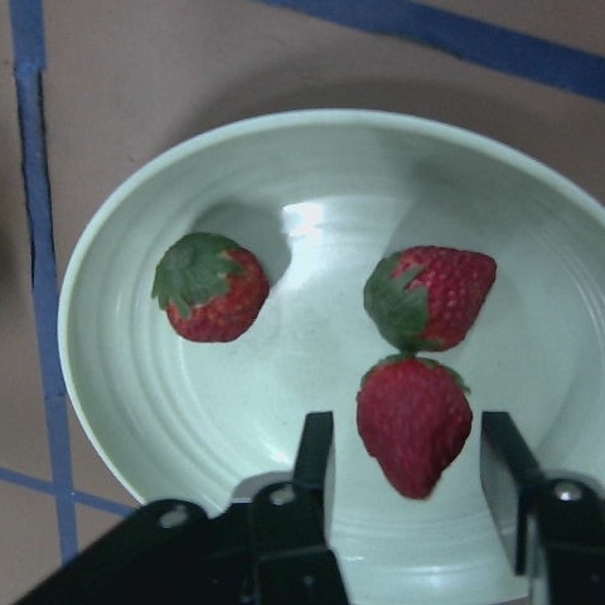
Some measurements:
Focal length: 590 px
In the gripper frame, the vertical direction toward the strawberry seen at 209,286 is up.
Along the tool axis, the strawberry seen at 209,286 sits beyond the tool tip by 0.010 m.
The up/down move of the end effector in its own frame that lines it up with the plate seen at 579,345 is 0.021 m up.
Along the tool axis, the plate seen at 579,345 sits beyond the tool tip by 0.023 m.
